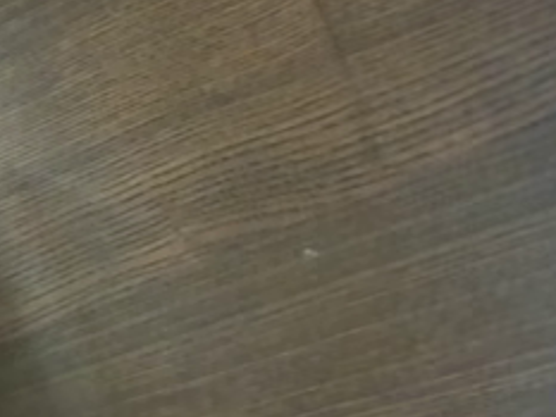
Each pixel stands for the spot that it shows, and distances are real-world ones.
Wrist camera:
**Let me check the distance from the spot at pixel [366, 60] to the spot at pixel [430, 153].**
About 0.039 m

**camera to the spot at pixel [246, 206] distance pls**
About 0.286 m

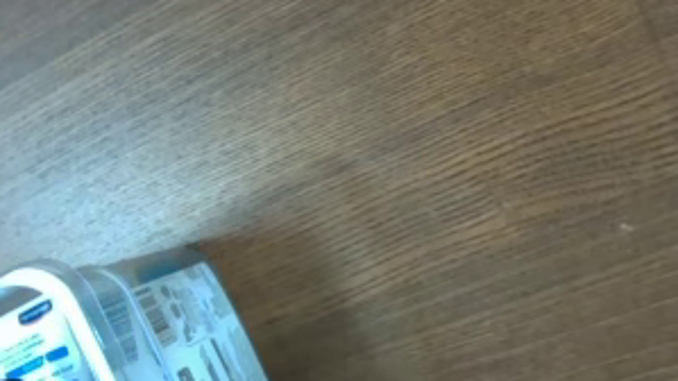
**Let me check the distance from the spot at pixel [504, 232] to the spot at pixel [270, 116].**
About 0.107 m

**camera to the spot at pixel [207, 19] distance pls**
About 0.315 m

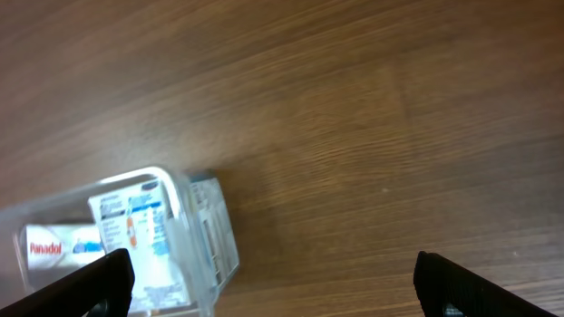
**Let me check the distance from the spot at pixel [401, 277] to the spot at pixel [391, 59].**
About 0.203 m

**camera to the spot at pixel [401, 277] distance pls**
About 0.274 m

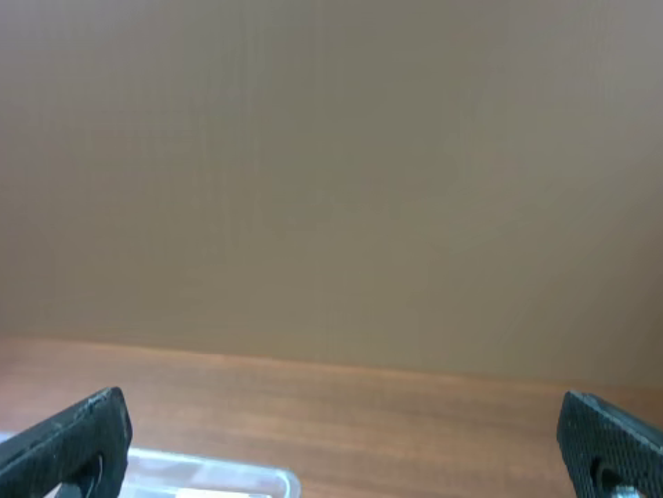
**Let me check the distance from the spot at pixel [310, 338] to the spot at pixel [625, 277].**
About 0.433 m

**camera to the spot at pixel [350, 69] distance pls**
About 0.541 m

